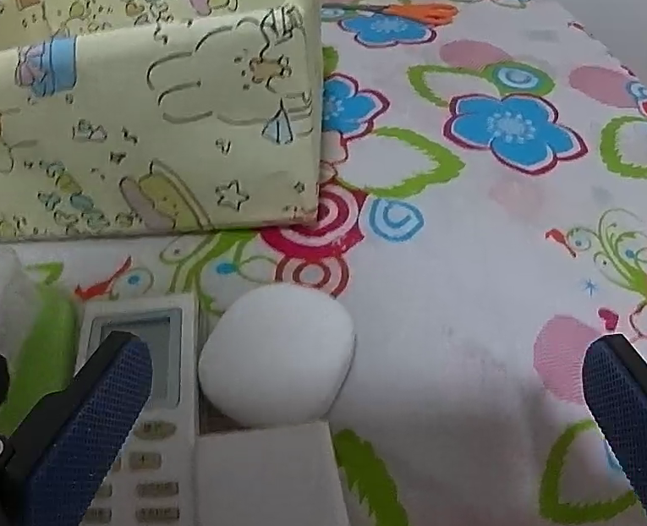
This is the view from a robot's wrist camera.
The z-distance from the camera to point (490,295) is 19.6 centimetres.
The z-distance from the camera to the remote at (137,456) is 14.1 centimetres.
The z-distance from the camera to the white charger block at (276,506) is 12.5 centimetres.
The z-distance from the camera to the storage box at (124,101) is 17.6 centimetres.
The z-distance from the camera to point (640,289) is 18.7 centimetres.
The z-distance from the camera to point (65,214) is 21.9 centimetres.
